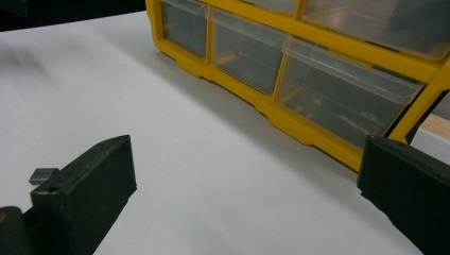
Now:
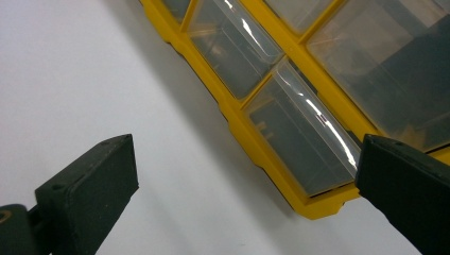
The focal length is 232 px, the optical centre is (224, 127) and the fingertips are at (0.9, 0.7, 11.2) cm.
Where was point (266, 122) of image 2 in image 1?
[303, 106]
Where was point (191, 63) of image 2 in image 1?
[222, 83]
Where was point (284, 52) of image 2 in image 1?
[287, 32]
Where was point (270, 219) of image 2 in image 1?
[335, 187]
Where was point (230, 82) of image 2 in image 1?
[258, 84]
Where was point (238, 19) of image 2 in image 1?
[244, 29]
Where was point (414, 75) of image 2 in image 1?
out of view
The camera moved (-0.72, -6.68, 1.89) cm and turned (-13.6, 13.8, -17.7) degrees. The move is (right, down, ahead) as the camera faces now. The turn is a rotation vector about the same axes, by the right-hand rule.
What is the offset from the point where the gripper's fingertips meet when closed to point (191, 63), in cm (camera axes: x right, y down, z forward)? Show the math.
Match in image 1: (222, 83)
Lens distortion: small
Without the rotation = (222, 83) rotated by (13.6, -13.8, 17.7) degrees = (187, 13)
Disparity in y = 13 - 63 = -50 px
Pixels from centre = 13 - 127 = -114 px
Depth = (focal length * move down - pixels from centre * move ahead) / disparity = (232 * (-6.68) - (-114) * 1.89) / (-50) = (-1549.76 - (-215.46)) / (-50) = -1334.3 / (-50) = 26.7 cm
Right of the camera = (x - centre x) * depth / focal length = (191 - 224) * 26.7 / 232 = -3.8 cm
Down from the camera = (y - centre y) * depth / focal length = (63 - 127) * 26.7 / 232 = -7.4 cm
Offset = (right, down, depth) - fingertips = (-3.8, -7.4, 26.7) - (0.9, 0.7, 11.2) = (-4.7, -8.1, 15.5) cm
Would closing now pinch that exact spot? no
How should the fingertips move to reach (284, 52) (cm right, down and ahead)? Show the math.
Match in image 1: (287, 32)
Lens distortion: small
Without the rotation = (287, 32) rotated by (13.6, -13.8, 17.7) degrees = (271, -14)
Disparity in y = -14 - 52 = -66 px
Pixels from centre = -14 - 127 = -141 px
Depth = (focal length * move down - pixels from centre * move ahead) / disparity = (232 * (-6.68) - (-141) * 1.89) / (-66) = (-1549.76 - (-266.49)) / (-66) = -1283.27 / (-66) = 19.4 cm
Right of the camera = (x - centre x) * depth / focal length = (284 - 224) * 19.4 / 232 = 5.0 cm
Down from the camera = (y - centre y) * depth / focal length = (52 - 127) * 19.4 / 232 = -6.3 cm
Offset = (right, down, depth) - fingertips = (5.0, -6.3, 19.4) - (0.9, 0.7, 11.2) = (4.1, -7.0, 8.2) cm
Would closing now pinch that exact spot? no
